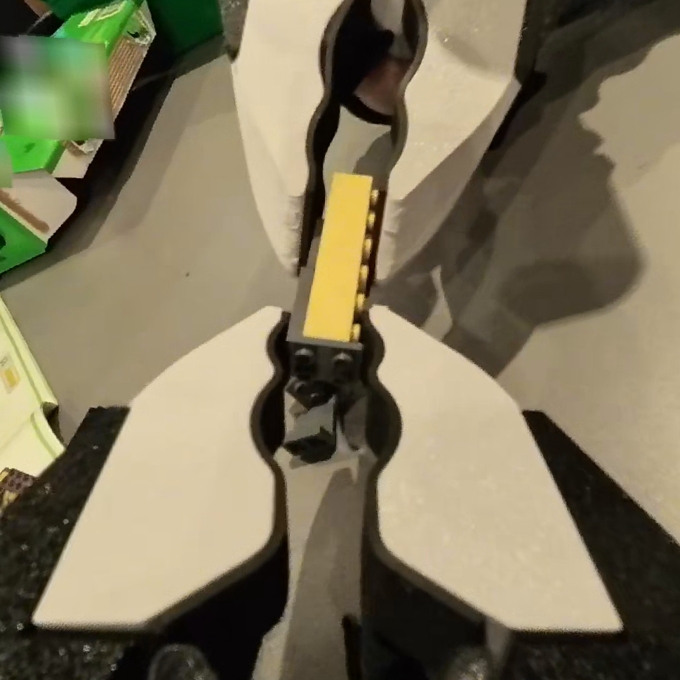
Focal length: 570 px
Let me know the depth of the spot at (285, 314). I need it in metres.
0.12 meters or so.
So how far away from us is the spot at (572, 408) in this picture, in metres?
0.15 meters.
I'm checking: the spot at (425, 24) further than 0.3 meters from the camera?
no
